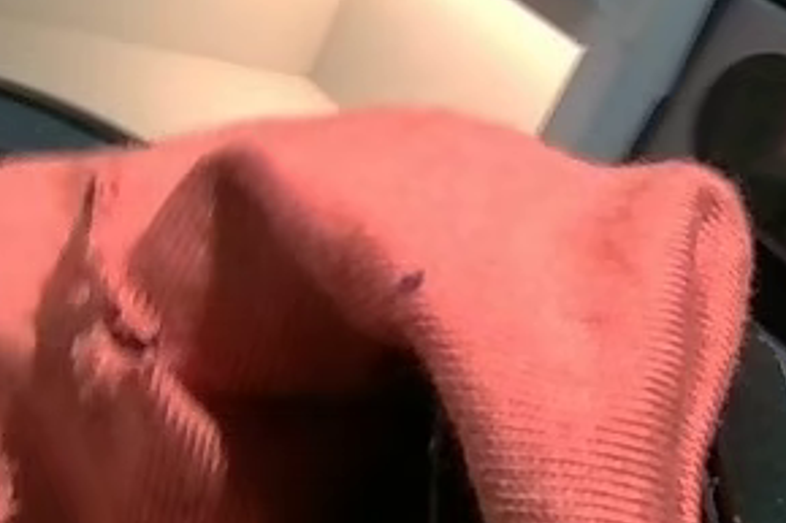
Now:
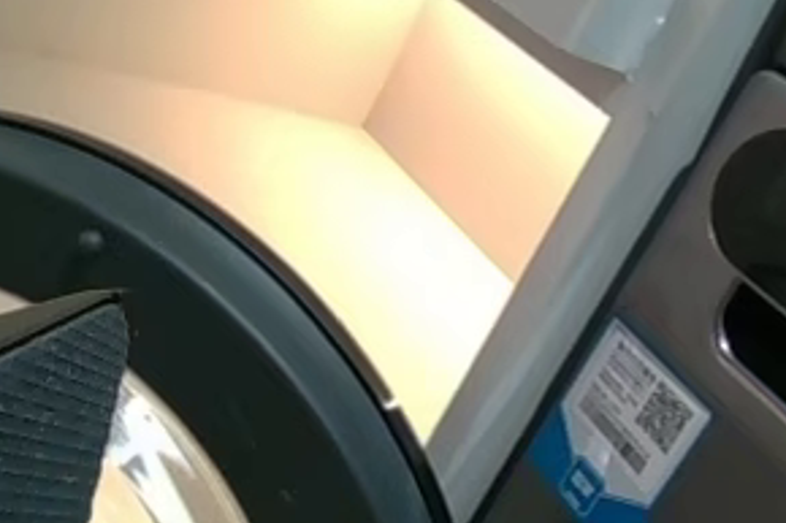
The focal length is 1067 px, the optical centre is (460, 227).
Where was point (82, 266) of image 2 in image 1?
hidden
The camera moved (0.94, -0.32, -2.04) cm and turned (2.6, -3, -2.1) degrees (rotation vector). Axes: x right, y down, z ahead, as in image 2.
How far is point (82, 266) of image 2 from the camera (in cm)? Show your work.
In image 1: hidden, so can't triangulate
Depth ≈ 36.9 cm
